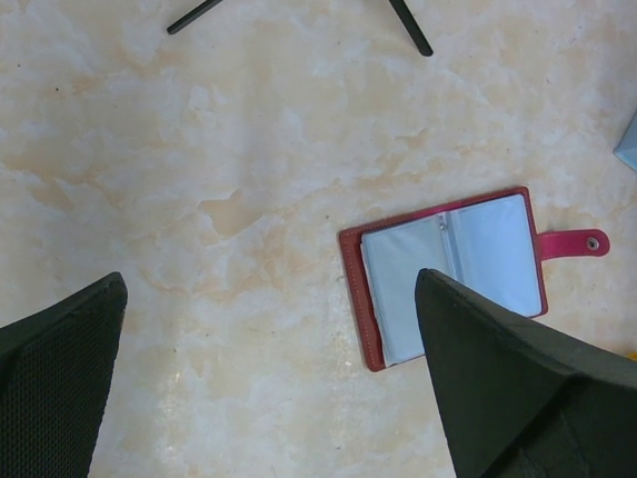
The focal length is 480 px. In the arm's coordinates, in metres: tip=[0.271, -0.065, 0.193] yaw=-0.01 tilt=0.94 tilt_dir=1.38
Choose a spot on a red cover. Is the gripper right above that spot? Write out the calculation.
Red cover: pixel (565, 244)
Where the gripper would land: (210, 260)
Error right in the picture ≈ 0.275 m
Error up in the picture ≈ 0.011 m
Picture right, in the arm's axes = (cos(yaw), sin(yaw)) = (cos(-0.01), sin(-0.01)) = (1.000, -0.010)
Picture up, in the arm's axes = (-sin(yaw), cos(yaw)) = (0.010, 1.000)
Move = error right · picture right + error up · picture up = 0.275 · (1.000, -0.010) + 0.011 · (0.010, 1.000) = (0.275, 0.008) m
Target = tip + move = (0.271, -0.065) + (0.275, 0.008) = (0.546, -0.057) m
Distance to move = √(0.275² + 0.008²) = 0.275 m
Lined up (within 0.02 m)? 0.275 ≥ 0.02, so no
